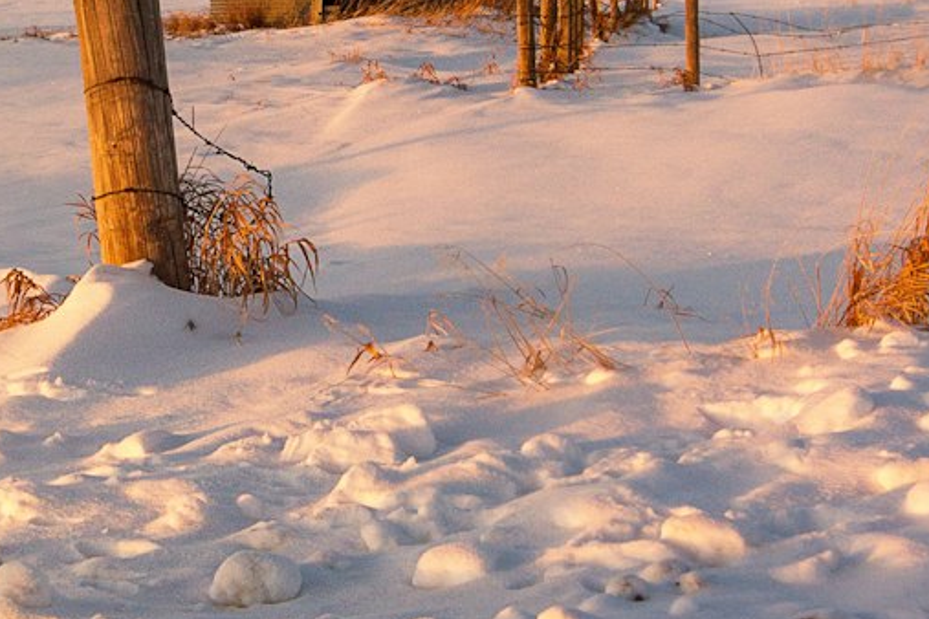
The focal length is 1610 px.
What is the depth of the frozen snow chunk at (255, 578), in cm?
328.5
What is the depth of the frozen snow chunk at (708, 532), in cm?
338.7
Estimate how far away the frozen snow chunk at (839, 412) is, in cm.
412.9
